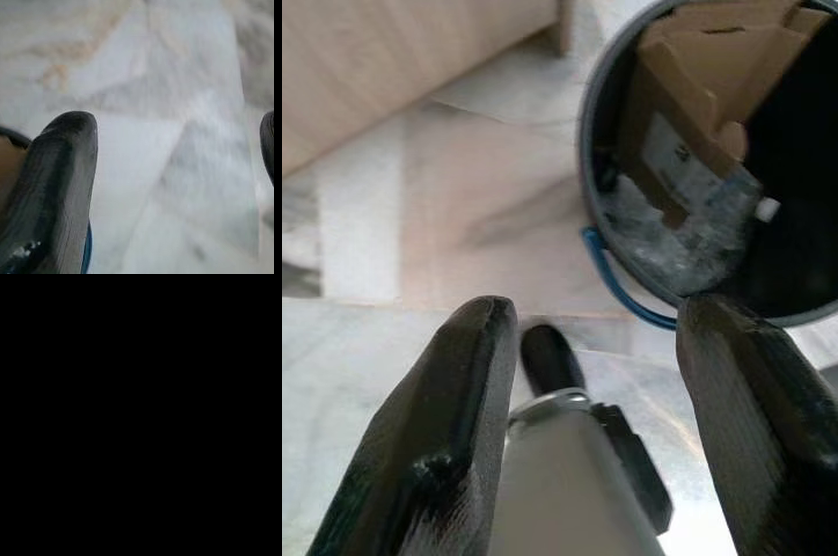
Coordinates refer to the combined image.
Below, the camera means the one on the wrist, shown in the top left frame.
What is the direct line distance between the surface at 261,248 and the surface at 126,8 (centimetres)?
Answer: 62.5 centimetres
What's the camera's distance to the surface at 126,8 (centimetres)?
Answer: 89.4 centimetres
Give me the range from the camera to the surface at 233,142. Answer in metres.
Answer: 0.813 metres
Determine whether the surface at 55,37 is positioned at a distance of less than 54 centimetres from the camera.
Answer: no
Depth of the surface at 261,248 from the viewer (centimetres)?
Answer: 74.4 centimetres
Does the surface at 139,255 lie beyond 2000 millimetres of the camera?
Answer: no
